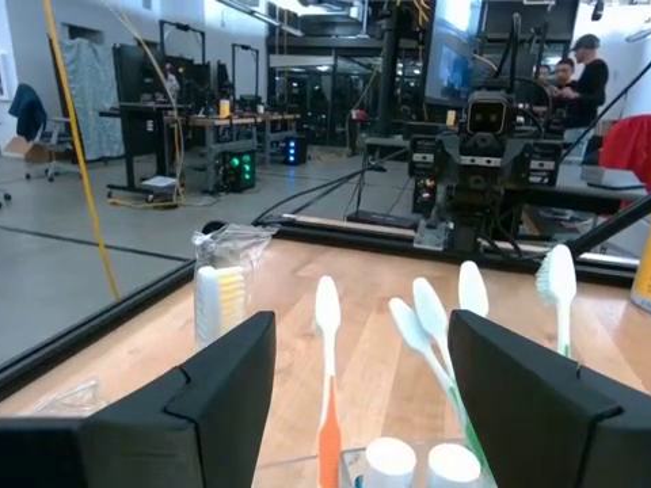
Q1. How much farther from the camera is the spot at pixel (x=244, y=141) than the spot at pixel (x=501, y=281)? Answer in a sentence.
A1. Along the optical axis, the spot at pixel (x=244, y=141) is offset behind the spot at pixel (x=501, y=281) by 449.9 centimeters.

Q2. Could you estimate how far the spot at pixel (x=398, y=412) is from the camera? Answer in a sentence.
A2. From the look of it, the spot at pixel (x=398, y=412) is 37.2 centimeters from the camera.

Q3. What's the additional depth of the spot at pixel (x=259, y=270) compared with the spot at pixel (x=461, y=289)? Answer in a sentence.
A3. The depth gap between the spot at pixel (x=461, y=289) and the farther spot at pixel (x=259, y=270) is 44.0 centimeters.

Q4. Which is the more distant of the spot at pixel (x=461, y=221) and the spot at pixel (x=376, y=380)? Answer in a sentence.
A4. In this photo, of the spot at pixel (x=461, y=221) and the spot at pixel (x=376, y=380), the more distant one is the spot at pixel (x=461, y=221).

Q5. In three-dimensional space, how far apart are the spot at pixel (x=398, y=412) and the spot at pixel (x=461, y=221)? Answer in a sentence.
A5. The vector from the spot at pixel (x=398, y=412) to the spot at pixel (x=461, y=221) has a length of 43.8 centimeters.

